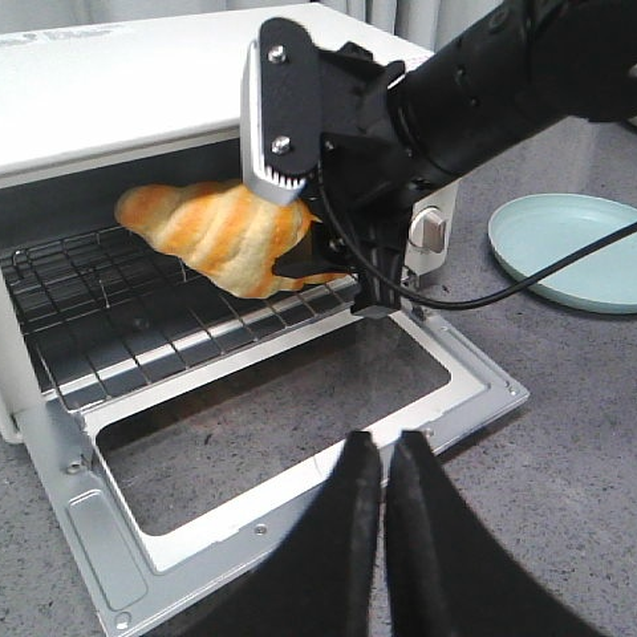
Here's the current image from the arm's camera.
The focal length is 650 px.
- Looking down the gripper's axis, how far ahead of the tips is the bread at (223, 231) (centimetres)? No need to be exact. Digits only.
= 27
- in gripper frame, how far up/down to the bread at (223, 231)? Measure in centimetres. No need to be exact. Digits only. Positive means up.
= -3
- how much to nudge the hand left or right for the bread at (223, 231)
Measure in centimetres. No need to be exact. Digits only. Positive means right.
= -9
